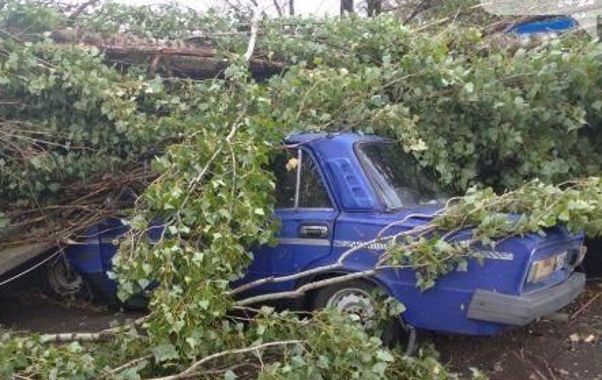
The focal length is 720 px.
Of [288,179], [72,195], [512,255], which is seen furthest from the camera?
[72,195]

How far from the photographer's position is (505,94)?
18.8ft

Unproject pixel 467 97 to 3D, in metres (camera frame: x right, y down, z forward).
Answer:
(1.31, -0.73, 5.74)

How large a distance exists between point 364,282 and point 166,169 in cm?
155

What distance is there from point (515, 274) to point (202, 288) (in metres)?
1.87

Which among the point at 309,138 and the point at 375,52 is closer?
the point at 309,138

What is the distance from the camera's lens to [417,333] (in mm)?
4895

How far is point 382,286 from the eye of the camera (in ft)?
15.5

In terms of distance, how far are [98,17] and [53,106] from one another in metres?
1.24

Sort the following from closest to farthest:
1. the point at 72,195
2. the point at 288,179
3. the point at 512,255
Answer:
1. the point at 512,255
2. the point at 288,179
3. the point at 72,195

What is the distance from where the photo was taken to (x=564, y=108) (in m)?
5.86

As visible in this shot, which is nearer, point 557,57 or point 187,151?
point 187,151

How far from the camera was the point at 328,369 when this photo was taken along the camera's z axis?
4.19 metres

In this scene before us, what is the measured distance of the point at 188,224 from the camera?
4.60 m

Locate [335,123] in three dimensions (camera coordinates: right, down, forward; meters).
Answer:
(0.27, -0.52, 5.65)

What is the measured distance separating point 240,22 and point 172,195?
11.0 ft

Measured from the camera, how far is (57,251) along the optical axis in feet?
20.4

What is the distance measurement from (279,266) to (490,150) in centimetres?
216

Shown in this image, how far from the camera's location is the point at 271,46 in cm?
695

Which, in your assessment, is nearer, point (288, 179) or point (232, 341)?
point (232, 341)

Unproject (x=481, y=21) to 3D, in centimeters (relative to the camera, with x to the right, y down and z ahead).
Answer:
(202, -189, 820)

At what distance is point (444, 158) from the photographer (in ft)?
18.6

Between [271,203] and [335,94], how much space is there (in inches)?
47.3
